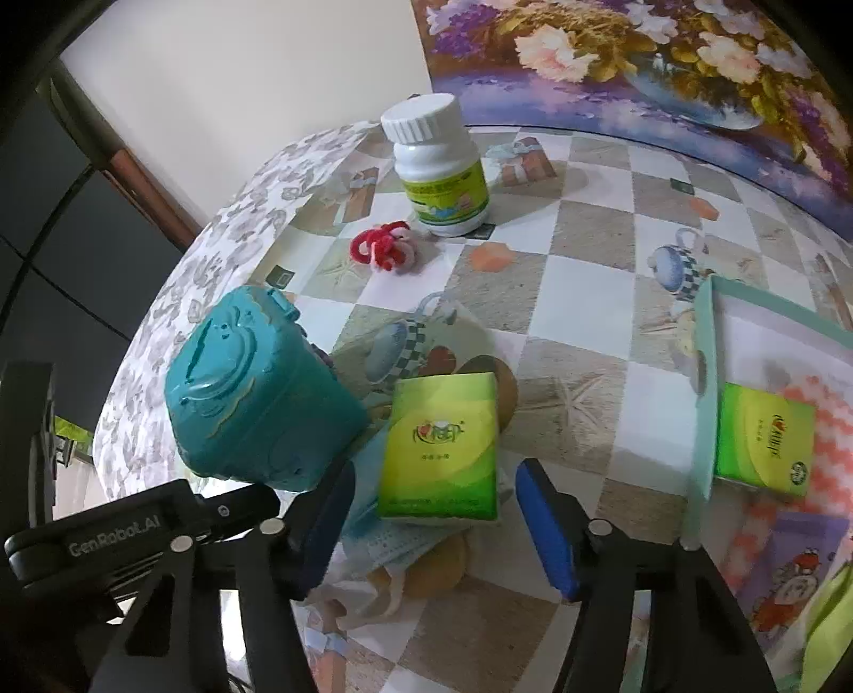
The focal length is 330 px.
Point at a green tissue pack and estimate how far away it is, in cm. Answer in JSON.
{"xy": [440, 448], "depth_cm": 12.7}
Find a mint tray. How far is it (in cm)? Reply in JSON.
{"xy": [707, 384], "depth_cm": 12.1}
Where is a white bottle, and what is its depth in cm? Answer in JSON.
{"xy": [440, 166], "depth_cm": 17.6}
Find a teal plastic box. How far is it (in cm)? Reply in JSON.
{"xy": [256, 395], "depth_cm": 11.1}
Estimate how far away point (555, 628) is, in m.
0.116
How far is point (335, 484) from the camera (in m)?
0.093
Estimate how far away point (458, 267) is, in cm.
22.1
